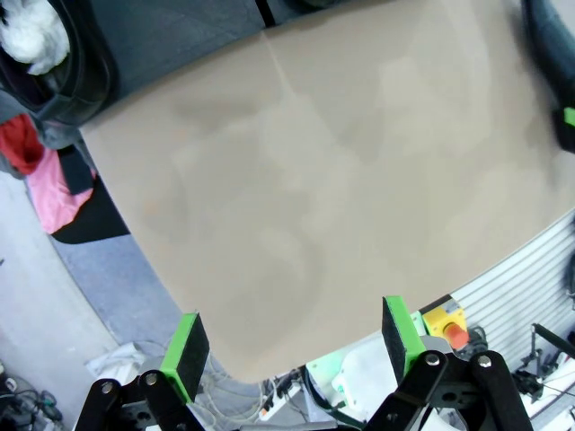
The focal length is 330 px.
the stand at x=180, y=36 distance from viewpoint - 23.6 cm.
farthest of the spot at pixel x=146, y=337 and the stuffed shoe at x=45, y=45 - The spot at pixel x=146, y=337.
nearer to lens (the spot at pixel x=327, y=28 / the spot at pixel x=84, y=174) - The spot at pixel x=327, y=28.
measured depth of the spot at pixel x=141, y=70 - 24.2 cm.
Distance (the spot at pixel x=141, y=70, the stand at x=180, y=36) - 4.5 cm.
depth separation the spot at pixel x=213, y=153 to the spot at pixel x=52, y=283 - 99.8 cm.
